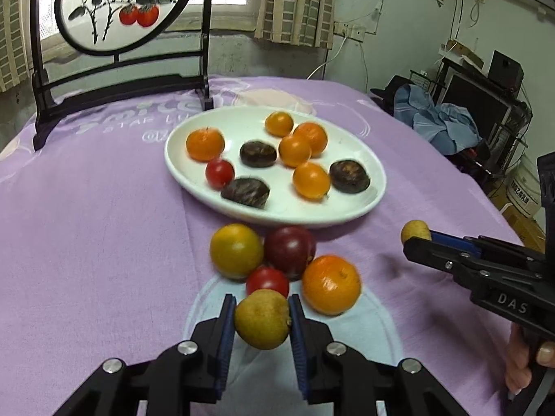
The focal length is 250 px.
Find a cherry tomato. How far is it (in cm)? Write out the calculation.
Position in the image: (264, 277)
Edges: (247, 279), (288, 283)
Size in the image = √((288 − 247)² + (283 − 279)²) = 41 px
Real size ≈ 2.8 cm
Distance = focal length × real size / size in the image = 250 × 2.8 / 41 = 17.1 cm
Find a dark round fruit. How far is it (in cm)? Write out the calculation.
Position in the image: (291, 248)
Edges: (269, 233), (309, 263)
Size in the image = √((309 − 269)² + (263 − 233)²) = 50 px
Real size ≈ 3.6 cm
Distance = focal length × real size / size in the image = 250 × 3.6 / 50 = 18.0 cm
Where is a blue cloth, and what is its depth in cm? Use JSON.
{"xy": [447, 126], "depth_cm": 79.5}
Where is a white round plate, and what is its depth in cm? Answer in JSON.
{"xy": [241, 124], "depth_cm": 33.5}
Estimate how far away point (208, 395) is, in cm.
6.5
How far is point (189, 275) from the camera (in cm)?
18.3
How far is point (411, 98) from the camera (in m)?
0.891
